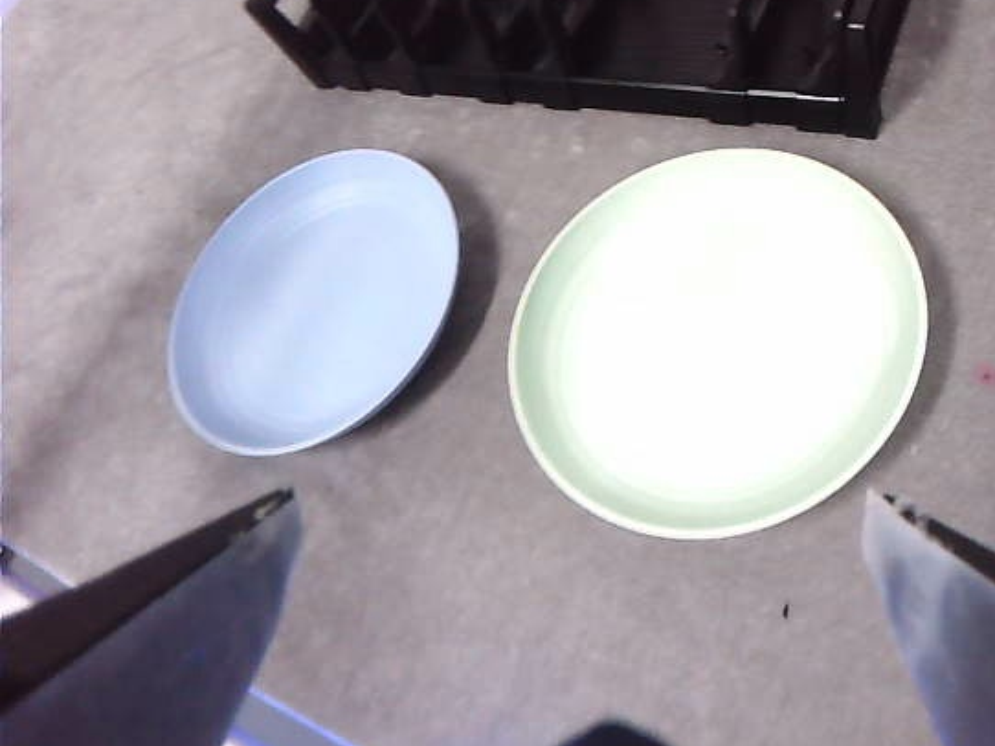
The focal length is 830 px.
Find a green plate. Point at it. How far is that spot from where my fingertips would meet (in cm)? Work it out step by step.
Where the fingertips would meet: pixel (601, 511), depth ≈ 13.4 cm
Green plate: pixel (720, 337), depth ≈ 41.3 cm
Forward = object depth - fingertip depth = 41.3 - 13.4 = 27.9 cm
Right of the fingertips ≈ 5.9 cm
Down from the fingertips ≈ -3.3 cm
Total distance = sqrt(forward^2 + right^2 + down^2) = sqrt(27.9^2 + 5.9^2 + (-3.3)^2) = 28.7 cm
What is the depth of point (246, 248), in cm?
53.5
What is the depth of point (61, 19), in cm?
77.3
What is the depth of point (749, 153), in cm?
42.3
